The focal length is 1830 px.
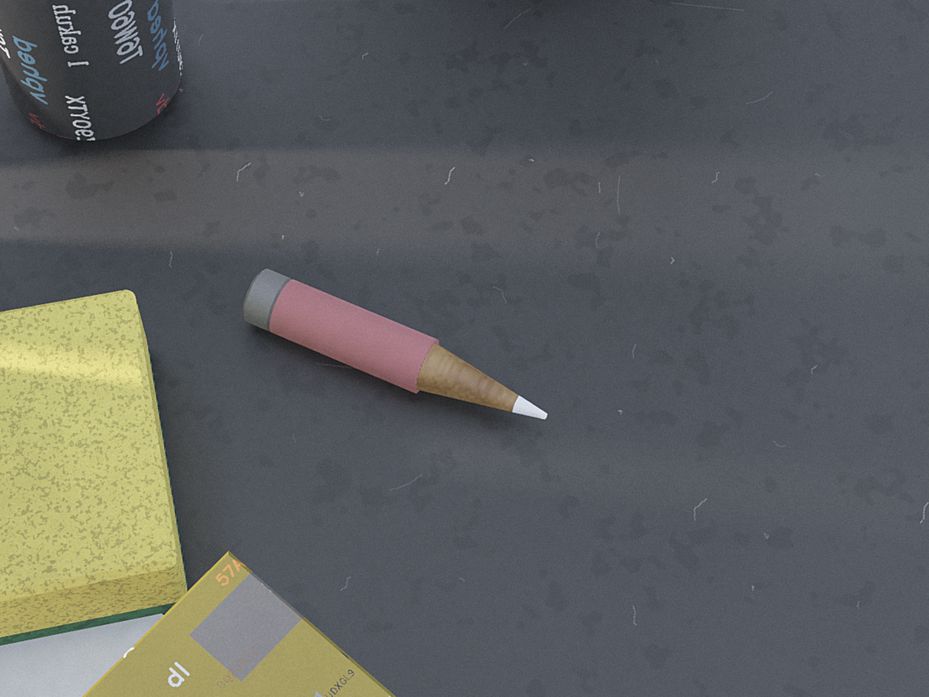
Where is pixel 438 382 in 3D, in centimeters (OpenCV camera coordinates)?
(-0.8, 1.1, 57.4)

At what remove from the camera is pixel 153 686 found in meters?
0.370

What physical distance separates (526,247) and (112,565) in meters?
0.182

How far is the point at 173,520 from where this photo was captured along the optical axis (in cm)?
54.2

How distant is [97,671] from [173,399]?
91mm

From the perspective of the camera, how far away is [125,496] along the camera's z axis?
20.74 inches

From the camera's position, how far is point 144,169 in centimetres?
62.4

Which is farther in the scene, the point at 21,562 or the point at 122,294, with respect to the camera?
the point at 122,294

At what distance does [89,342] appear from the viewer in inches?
21.64

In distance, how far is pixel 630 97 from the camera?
64.4 cm

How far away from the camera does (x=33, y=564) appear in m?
0.516

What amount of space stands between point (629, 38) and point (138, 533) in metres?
0.261

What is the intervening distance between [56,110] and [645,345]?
8.27 inches

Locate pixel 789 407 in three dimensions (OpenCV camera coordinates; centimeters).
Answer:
(10.5, 1.9, 58.9)

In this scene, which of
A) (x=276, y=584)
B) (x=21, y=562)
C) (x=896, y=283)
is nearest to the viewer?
(x=21, y=562)

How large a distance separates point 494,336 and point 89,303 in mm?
131

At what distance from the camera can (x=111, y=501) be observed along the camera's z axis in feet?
1.726

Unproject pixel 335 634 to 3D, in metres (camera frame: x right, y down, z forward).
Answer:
(-0.039, 0.086, 0.549)

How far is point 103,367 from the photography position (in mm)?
546

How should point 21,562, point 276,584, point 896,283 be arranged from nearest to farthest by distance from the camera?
point 21,562 < point 276,584 < point 896,283

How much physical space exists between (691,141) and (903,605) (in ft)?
0.584

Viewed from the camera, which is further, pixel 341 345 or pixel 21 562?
pixel 341 345
